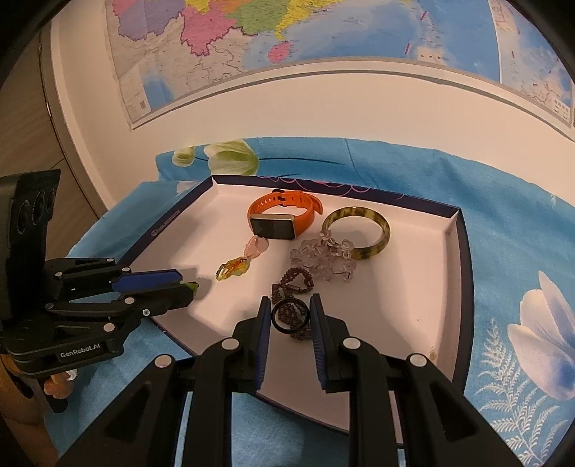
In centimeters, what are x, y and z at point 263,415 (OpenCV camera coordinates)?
(-1.5, 9.9, 10.3)

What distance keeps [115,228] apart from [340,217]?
1.205 feet

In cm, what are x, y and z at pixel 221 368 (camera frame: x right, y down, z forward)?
(-2.2, 4.0, 6.4)

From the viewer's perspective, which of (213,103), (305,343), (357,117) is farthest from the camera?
(213,103)

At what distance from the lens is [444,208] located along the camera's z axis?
0.521 ft

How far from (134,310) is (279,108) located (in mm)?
298

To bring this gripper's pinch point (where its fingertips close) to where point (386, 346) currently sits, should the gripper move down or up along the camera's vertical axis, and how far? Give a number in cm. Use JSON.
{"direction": "down", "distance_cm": 2.5}

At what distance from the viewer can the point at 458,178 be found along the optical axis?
19.3cm

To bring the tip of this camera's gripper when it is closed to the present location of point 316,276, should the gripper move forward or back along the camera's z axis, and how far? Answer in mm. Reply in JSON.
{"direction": "forward", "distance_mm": 36}

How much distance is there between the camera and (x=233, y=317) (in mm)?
155

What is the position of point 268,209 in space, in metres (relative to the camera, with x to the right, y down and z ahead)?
(-0.023, -0.043, 0.239)

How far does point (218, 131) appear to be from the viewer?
1.117 ft

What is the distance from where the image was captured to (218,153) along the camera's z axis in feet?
1.151

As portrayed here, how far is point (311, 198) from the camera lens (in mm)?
216

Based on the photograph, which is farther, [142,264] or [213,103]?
[213,103]

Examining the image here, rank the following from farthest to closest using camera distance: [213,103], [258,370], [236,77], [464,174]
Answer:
[213,103] → [236,77] → [464,174] → [258,370]

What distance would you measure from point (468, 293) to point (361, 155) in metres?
0.202

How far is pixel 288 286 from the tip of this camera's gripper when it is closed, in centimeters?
3.0

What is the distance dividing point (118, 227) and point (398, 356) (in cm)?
42.4

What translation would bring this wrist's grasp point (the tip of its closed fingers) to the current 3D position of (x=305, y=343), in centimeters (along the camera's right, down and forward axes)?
(1.0, 2.5, 0.3)

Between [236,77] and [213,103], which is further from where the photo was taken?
[213,103]

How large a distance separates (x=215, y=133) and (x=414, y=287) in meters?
0.388

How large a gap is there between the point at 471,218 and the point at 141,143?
728mm

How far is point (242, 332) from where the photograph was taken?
0.296 ft

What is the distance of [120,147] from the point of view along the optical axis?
0.539 metres

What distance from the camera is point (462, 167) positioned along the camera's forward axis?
0.613 ft

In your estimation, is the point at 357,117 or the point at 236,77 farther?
the point at 236,77
